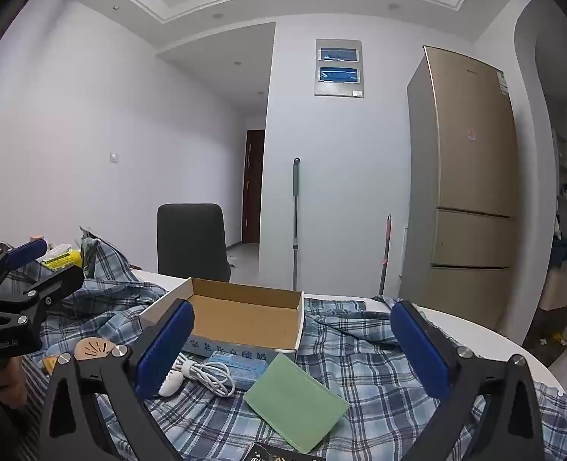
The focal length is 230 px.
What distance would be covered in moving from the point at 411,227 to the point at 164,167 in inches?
92.95

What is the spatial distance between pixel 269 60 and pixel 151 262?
98.94 inches

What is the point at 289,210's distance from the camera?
1.500 metres

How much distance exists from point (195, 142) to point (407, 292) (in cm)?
283.2

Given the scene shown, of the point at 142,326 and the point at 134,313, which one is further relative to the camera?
the point at 134,313

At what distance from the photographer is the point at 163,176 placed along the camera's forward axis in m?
2.237

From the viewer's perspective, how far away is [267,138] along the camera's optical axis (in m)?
1.476

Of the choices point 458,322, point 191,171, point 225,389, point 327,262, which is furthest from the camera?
point 191,171

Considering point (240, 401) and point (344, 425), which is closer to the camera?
point (344, 425)

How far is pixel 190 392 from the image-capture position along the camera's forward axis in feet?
0.682

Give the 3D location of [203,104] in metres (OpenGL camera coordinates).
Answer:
(-1.090, 1.691, -2.682)

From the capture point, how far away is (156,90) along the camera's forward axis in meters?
1.813

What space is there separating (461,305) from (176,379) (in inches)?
46.52

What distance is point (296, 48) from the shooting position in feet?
4.366

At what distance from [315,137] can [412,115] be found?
2.118 ft

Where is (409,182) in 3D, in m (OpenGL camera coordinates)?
(0.792, 0.308, -1.295)

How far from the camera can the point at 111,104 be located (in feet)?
4.352

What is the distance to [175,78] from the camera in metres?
2.021

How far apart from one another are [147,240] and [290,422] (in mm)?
2375

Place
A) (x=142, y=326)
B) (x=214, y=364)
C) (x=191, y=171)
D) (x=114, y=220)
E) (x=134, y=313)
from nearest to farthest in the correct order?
(x=214, y=364)
(x=142, y=326)
(x=134, y=313)
(x=114, y=220)
(x=191, y=171)

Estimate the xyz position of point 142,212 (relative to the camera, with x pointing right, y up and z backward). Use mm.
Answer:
(-1380, 182, -1974)

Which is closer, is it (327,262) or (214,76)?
(327,262)

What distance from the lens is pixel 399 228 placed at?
4.425ft
